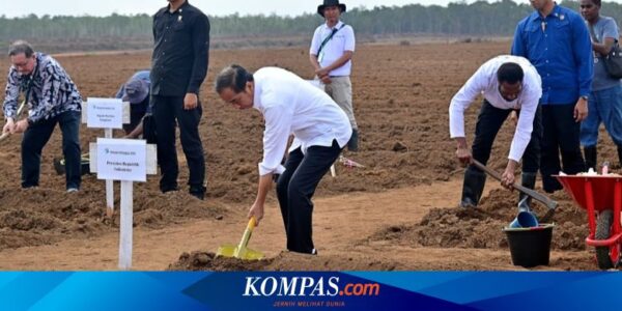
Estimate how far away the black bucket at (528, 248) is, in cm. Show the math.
Edge pixels: (503, 230), (553, 230)
Actual span ≈ 33.6 cm
Apparent span = 553 - 503 = 50 px
Focal length ≈ 2030 px
Distance = focal length × actual span / apparent span = 2030 × 33.6 / 50 = 1364.2 cm
